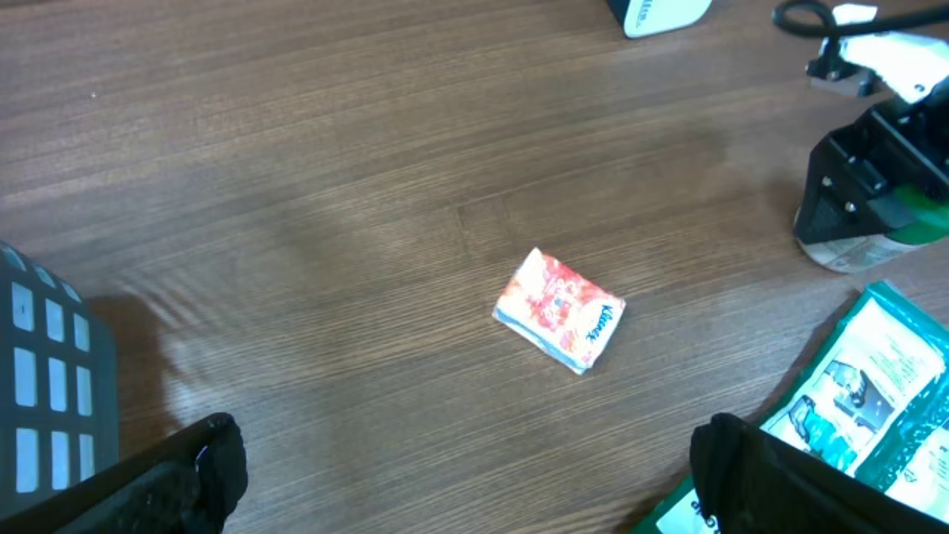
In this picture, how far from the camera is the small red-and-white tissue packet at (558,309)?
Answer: 31.6cm.
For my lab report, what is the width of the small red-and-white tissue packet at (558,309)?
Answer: 7.6cm.
